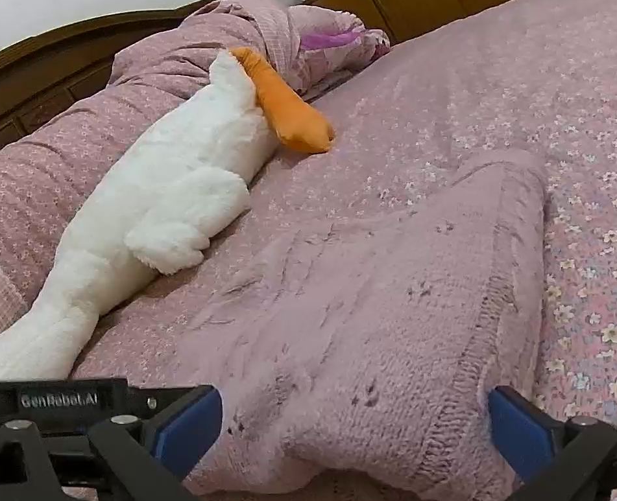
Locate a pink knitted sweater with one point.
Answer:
(367,322)

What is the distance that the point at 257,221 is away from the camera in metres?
0.632

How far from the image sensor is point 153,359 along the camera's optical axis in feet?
1.482

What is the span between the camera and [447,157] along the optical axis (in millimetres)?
453

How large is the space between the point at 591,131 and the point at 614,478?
0.340 meters

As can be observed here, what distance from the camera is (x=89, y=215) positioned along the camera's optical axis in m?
0.652

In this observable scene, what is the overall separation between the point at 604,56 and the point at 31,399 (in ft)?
1.977

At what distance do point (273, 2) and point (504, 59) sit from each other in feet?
2.727

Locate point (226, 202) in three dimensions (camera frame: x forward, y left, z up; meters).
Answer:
(0.653, 0.113, 0.066)

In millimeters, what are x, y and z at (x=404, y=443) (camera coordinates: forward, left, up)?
(126, -27, -54)

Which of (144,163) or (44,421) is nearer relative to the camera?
(44,421)

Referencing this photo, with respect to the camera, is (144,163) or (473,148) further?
(144,163)

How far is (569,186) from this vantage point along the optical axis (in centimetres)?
28.8

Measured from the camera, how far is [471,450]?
12.4 cm

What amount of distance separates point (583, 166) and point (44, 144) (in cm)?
83.6

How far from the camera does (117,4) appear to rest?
62.79 inches

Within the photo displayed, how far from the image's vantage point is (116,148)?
832mm

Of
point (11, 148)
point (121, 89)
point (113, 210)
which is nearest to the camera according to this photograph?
point (113, 210)
